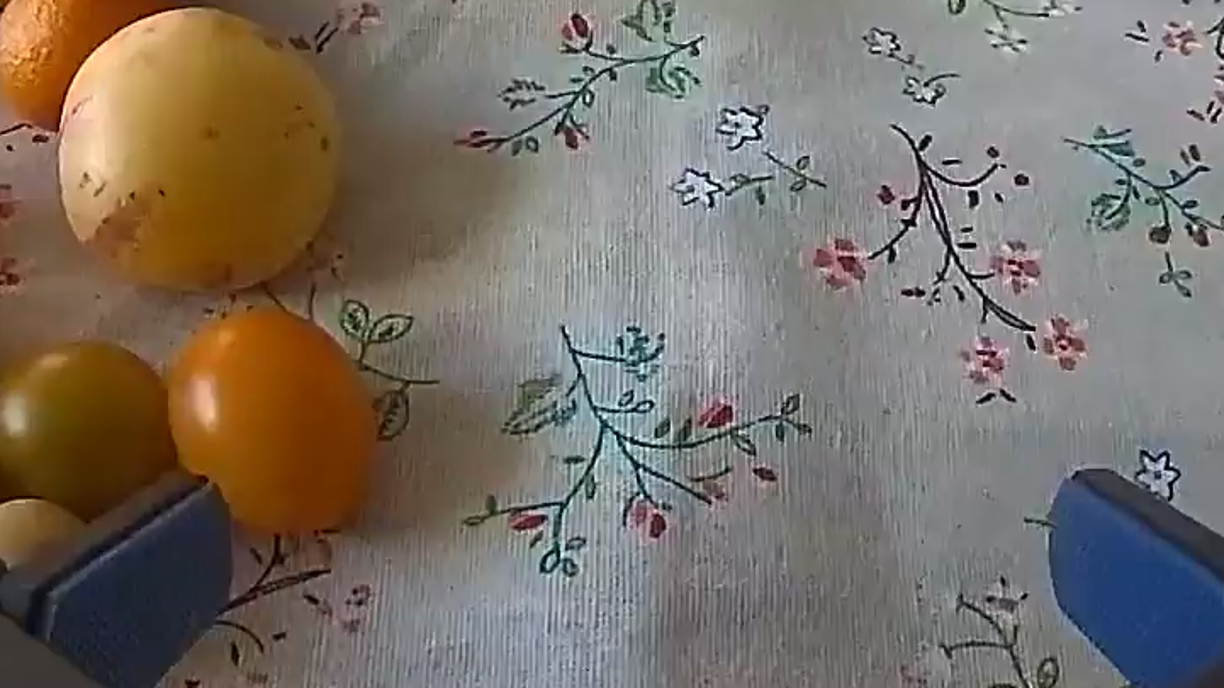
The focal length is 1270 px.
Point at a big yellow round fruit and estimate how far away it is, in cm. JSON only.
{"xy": [197, 148], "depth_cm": 19.5}
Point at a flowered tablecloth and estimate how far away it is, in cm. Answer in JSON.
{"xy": [992, 89], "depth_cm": 26.3}
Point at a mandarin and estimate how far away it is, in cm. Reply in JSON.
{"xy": [67, 29], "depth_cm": 21.6}
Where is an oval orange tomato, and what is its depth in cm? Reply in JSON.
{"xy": [274, 422], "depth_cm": 17.9}
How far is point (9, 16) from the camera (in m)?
0.220
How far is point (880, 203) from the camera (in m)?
0.237
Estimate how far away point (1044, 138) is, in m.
0.252
